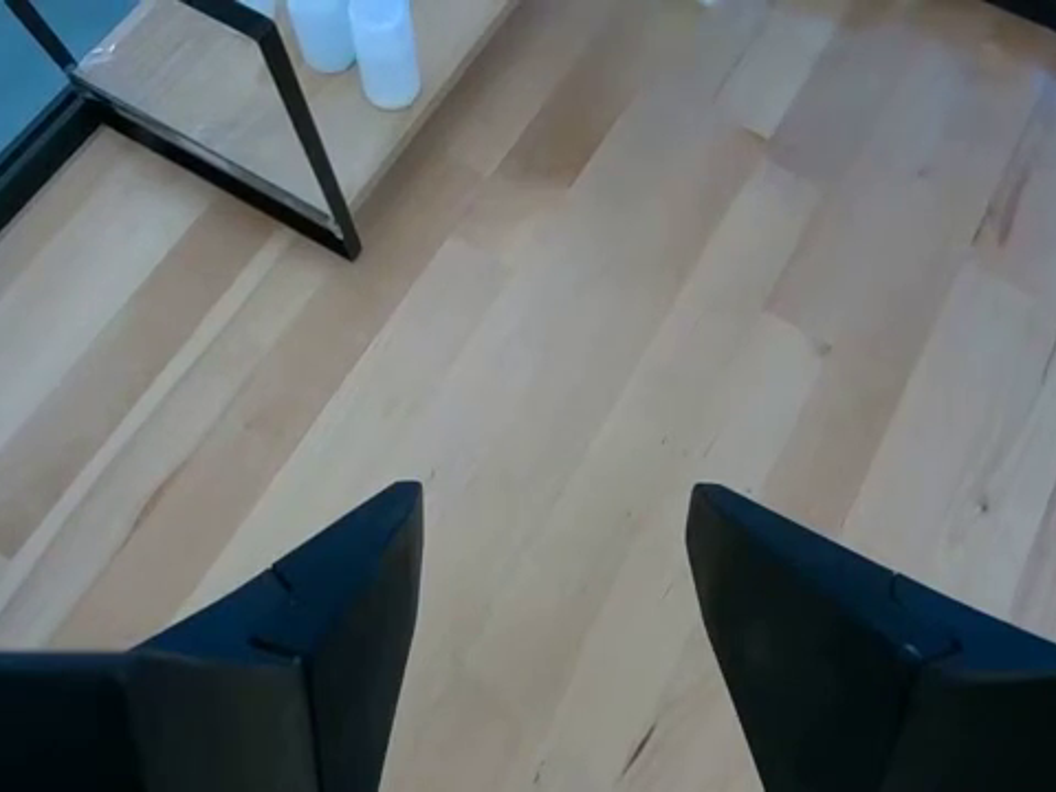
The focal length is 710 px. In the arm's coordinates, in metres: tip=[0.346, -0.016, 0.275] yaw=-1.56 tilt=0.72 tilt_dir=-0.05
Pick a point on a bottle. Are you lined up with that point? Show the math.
Bottle: pixel (399, 89)
Spot straight below the gripper: (484, 635)
Offset right in the picture ≈ -0.052 m
Offset up in the picture ≈ 0.293 m
Picture right, in the arm's axes = (cos(yaw), sin(yaw)) = (cos(-1.56), sin(-1.56)) = (0.011, -1.000)
Picture up, in the arm's axes = (-sin(yaw), cos(yaw)) = (1.000, 0.011)
Move = offset right × picture right + offset up × picture up = -0.052 × (0.011, -1.000) + 0.293 × (1.000, 0.011) = (0.292, 0.055) m
Goal = tip + move = (0.346, -0.016) + (0.292, 0.055) = (0.638, 0.039) m
Length of the move = √(0.292² + 0.055²) = 0.297 m
Lined up (within 0.02 m)? 0.297 ≥ 0.02, so no
